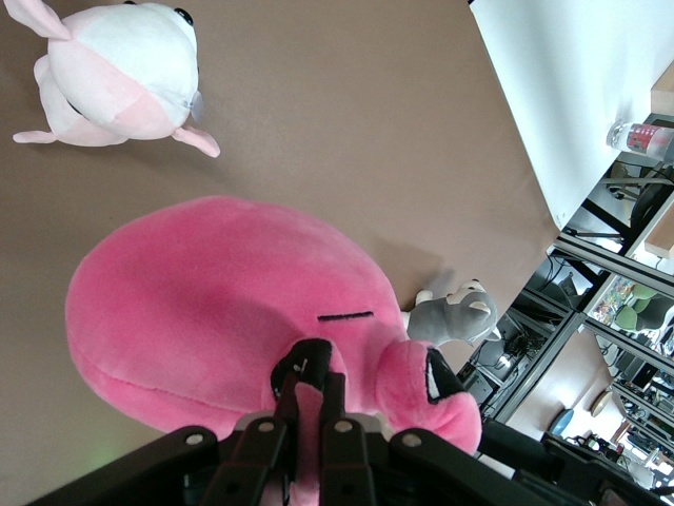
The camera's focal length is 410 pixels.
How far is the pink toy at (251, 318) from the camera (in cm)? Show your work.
True size ≈ 15.3 cm
Endpoints: (66, 307), (403, 328)
Size in pixels = √((403 − 66)² + (328 − 307)²) = 338 px
Depth = focal length × true size / size in pixels = 410 × 15.3 / 338 = 18.6 cm
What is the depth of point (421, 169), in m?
0.74
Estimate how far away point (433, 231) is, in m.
0.83
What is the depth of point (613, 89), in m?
1.00
